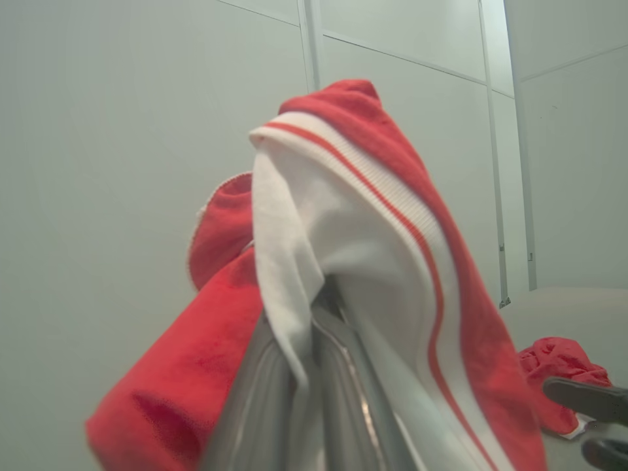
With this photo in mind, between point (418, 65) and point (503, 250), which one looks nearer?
point (418, 65)

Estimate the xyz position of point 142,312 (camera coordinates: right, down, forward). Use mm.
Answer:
(-303, 136, 559)

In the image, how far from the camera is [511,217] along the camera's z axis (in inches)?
46.81

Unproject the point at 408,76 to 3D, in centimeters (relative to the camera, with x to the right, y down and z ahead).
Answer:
(26.8, -45.2, 89.9)

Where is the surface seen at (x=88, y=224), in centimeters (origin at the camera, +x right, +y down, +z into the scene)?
(-36.5, -1.8, 50.2)

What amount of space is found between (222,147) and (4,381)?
511 mm

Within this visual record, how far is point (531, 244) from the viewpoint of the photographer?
43.55 inches

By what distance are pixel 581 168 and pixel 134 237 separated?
1212 mm

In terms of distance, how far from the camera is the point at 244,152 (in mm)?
665

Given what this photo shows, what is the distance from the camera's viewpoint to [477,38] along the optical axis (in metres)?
1.122

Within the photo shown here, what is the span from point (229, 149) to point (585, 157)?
1.031 metres

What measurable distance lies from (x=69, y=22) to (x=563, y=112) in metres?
1.257

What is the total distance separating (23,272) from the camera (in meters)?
0.450

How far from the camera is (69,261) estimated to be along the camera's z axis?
48.7 centimetres

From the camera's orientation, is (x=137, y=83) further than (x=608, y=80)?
No

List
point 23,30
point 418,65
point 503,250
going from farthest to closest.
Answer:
point 503,250 → point 418,65 → point 23,30

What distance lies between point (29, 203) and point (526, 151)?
1314 millimetres

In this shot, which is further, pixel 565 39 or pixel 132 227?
pixel 565 39

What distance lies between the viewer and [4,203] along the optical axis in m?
0.434

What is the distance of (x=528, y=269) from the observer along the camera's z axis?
1.146 m

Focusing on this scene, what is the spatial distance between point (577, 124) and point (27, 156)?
1331mm

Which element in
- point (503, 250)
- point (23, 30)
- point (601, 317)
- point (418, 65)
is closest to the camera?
point (23, 30)

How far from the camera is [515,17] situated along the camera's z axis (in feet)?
3.318
